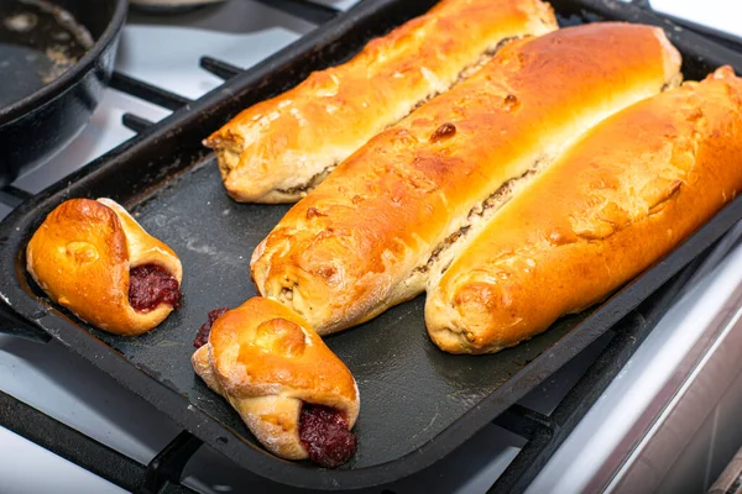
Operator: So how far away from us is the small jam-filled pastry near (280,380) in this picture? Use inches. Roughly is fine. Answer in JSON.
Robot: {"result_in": 28}
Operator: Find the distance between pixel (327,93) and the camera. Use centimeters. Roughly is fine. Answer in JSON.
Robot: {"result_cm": 89}
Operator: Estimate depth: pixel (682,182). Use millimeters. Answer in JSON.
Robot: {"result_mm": 837}
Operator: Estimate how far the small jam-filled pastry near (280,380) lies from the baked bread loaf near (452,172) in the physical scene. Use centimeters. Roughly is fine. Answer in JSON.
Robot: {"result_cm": 17}
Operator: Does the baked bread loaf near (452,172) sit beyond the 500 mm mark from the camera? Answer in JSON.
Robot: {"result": true}
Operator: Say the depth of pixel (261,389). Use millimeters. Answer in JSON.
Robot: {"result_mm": 722}
